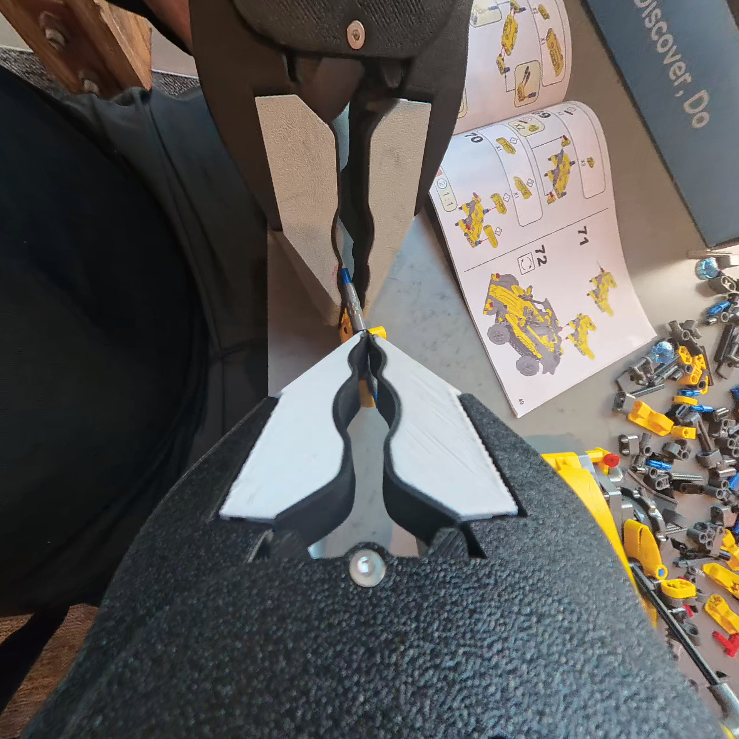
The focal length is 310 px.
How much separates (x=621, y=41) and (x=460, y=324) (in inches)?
8.91

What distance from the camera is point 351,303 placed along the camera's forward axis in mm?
154

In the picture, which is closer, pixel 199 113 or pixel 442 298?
pixel 442 298

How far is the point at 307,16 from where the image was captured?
0.285 feet

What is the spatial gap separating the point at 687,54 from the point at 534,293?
167 mm

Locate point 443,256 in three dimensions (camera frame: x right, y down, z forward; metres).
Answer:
(0.047, -0.072, 0.197)

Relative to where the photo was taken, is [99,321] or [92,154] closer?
[99,321]

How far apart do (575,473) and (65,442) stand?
26.8 centimetres

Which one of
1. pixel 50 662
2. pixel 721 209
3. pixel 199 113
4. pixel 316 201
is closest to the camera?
pixel 316 201

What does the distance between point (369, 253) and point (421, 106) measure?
56mm

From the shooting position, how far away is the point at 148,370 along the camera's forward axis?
0.620 ft

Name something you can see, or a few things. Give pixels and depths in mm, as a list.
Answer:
- dark blue box [671,100]: 208 mm

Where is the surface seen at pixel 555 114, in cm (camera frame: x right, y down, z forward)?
(11.9, -16.3, 19.8)

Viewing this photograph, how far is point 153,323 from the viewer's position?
19.4 cm

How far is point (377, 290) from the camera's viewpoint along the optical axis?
0.158 m

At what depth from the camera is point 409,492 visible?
2.69 inches

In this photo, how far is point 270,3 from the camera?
83mm

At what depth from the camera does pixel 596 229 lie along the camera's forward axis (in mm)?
212
